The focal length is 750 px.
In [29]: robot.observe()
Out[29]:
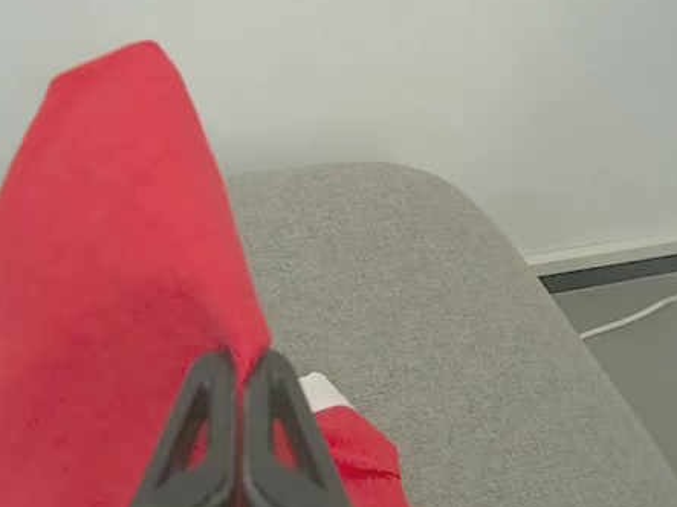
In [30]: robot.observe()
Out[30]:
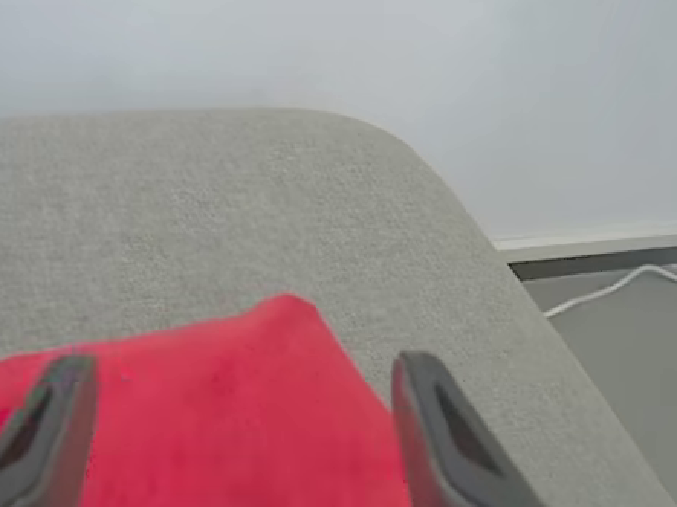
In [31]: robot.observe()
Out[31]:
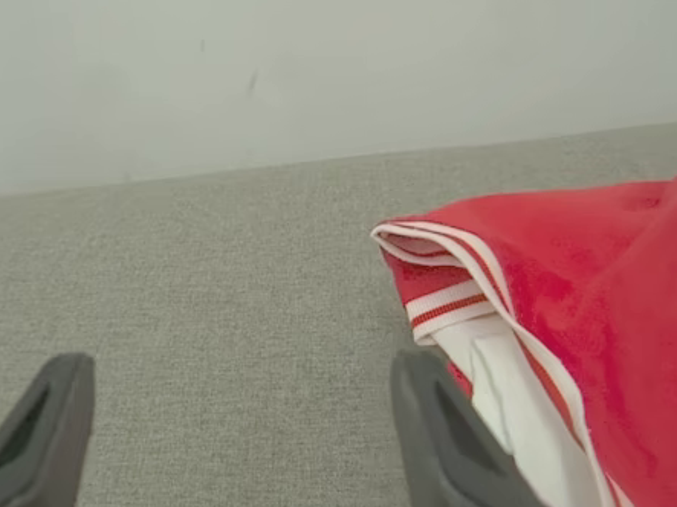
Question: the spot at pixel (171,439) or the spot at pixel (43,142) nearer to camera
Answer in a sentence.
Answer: Pretty sure it's the spot at pixel (171,439).

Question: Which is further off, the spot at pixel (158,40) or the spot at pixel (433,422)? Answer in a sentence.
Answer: That's the spot at pixel (158,40).

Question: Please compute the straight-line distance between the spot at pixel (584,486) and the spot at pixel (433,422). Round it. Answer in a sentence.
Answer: The distance is about 10 cm.

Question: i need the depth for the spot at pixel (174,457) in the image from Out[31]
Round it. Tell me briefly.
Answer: Estimated at 25 cm.

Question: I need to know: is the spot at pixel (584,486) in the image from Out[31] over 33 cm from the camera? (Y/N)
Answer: N

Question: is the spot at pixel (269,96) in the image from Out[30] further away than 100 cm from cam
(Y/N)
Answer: N

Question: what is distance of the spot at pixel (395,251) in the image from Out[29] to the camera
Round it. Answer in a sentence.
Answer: The depth is 43 cm.

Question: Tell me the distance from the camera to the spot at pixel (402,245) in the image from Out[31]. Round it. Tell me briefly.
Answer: 25 cm or so.

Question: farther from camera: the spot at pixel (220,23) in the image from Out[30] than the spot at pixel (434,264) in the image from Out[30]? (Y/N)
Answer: Y

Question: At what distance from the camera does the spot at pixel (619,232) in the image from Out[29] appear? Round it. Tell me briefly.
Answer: 86 cm, roughly.

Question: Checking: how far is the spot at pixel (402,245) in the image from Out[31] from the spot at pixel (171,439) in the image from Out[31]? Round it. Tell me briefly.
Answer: Estimated: 10 cm.

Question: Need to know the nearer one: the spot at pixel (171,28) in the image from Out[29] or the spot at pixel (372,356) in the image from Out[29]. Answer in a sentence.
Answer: It's the spot at pixel (372,356) in the image from Out[29].

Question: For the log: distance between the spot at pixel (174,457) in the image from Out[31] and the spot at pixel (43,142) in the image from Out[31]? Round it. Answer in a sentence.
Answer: I get 43 cm.

